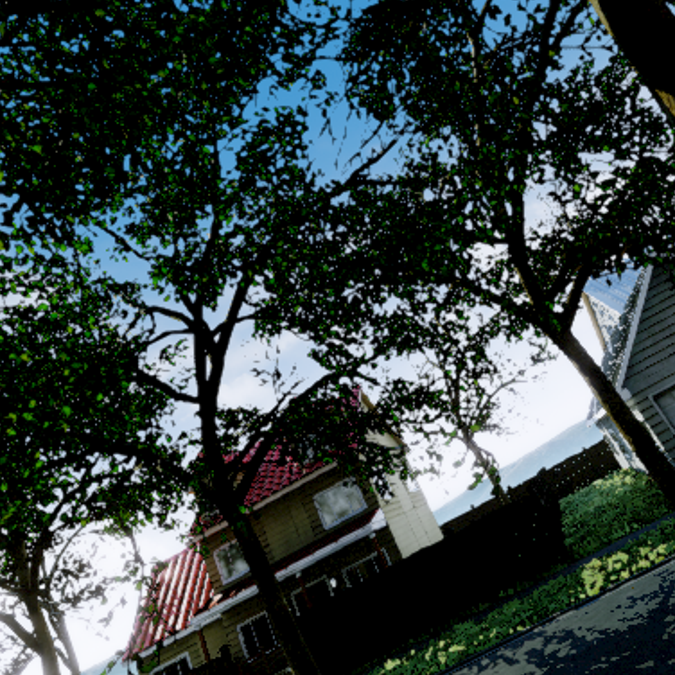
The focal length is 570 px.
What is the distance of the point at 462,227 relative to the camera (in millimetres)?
10073

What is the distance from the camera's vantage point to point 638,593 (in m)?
11.2

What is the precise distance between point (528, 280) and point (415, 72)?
7.88 meters

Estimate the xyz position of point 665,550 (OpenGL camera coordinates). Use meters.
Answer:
(7.22, -4.57, -12.70)

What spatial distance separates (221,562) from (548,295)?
725 inches

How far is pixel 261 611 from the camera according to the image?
25.2m

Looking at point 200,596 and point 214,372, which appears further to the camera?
point 200,596

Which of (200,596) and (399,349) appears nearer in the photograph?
(399,349)

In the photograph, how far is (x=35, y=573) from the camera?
86.0ft

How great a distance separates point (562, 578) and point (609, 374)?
9.38 meters

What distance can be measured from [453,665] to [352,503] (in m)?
11.3

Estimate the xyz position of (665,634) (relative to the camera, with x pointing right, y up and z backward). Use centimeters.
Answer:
(485, -429, -868)

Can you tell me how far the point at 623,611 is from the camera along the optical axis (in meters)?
10.7

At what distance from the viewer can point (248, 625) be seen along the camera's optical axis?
83.1 feet

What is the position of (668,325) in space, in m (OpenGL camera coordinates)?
(10.14, 0.42, -16.82)

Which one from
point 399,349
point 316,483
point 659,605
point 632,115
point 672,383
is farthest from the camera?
point 316,483

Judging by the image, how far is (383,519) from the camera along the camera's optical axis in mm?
23693

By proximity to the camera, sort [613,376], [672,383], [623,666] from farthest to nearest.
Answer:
1. [613,376]
2. [672,383]
3. [623,666]

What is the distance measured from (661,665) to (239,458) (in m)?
11.4

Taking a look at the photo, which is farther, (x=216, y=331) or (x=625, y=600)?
(x=216, y=331)

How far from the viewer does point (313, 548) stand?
77.4ft

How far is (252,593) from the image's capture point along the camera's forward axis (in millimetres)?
23372

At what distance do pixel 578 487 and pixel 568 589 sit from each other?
24204mm
